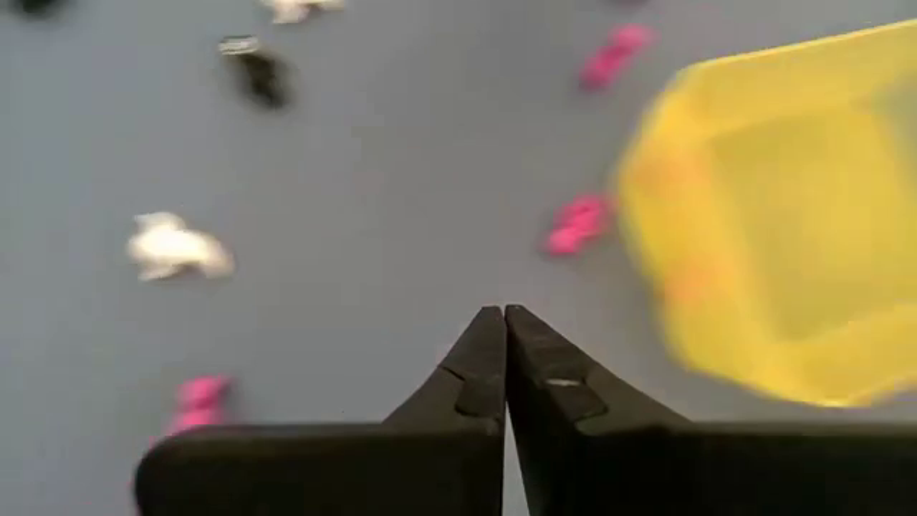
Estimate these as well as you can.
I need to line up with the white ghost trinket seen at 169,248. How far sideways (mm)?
Close to 125mm left.
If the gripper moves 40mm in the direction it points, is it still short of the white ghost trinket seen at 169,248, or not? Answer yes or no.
Yes.
